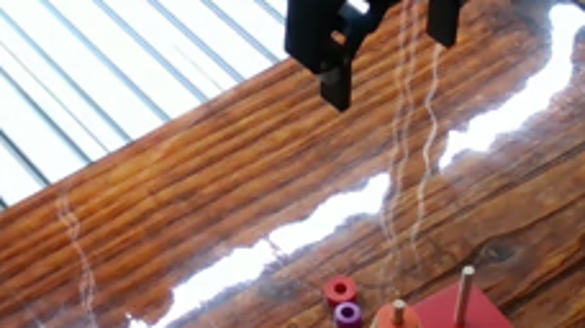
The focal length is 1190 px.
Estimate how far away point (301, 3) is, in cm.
65.5
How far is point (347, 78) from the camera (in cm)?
70.3
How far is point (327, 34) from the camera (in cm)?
66.1
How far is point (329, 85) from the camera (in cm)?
70.3
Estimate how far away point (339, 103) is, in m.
0.719
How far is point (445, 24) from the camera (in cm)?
75.0
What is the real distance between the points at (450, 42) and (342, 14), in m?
0.103
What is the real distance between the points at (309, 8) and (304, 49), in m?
0.030
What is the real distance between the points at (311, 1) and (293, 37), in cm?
3.5
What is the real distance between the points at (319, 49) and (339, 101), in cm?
5.7
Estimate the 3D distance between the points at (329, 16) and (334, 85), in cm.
6.0
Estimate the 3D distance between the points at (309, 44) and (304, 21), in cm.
1.3
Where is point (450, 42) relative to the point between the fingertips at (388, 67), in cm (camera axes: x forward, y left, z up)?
1.0, -3.9, 1.8
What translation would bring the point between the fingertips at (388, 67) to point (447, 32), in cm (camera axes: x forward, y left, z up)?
0.7, -3.8, 2.4
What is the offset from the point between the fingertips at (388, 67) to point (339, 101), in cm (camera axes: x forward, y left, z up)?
-2.8, 3.0, -2.6
